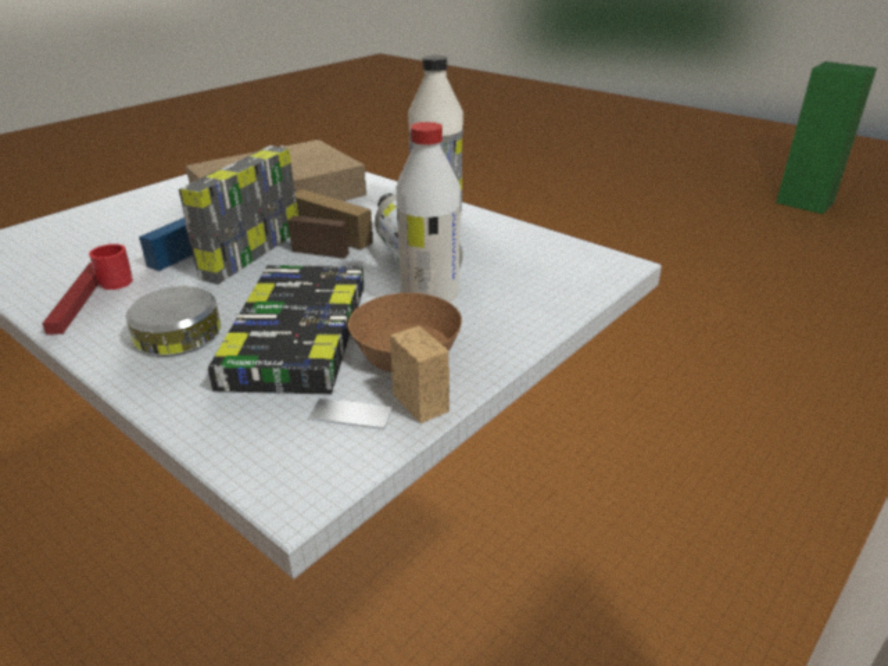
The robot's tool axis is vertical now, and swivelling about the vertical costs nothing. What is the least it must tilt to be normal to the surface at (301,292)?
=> 0 deg
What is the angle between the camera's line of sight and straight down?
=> 57 deg
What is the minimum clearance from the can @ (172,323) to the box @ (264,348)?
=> 24 millimeters
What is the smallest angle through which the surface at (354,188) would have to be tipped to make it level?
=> 90 deg
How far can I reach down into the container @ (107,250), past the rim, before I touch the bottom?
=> 37 millimeters
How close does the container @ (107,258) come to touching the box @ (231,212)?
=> 74 millimeters
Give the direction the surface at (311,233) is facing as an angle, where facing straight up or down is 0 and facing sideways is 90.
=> 90 deg
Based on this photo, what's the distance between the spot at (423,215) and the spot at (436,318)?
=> 104 millimeters
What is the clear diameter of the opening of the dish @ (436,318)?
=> 105 millimeters
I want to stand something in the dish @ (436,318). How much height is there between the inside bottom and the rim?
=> 29 millimeters
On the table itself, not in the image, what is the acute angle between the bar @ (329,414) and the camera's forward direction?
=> 78 deg
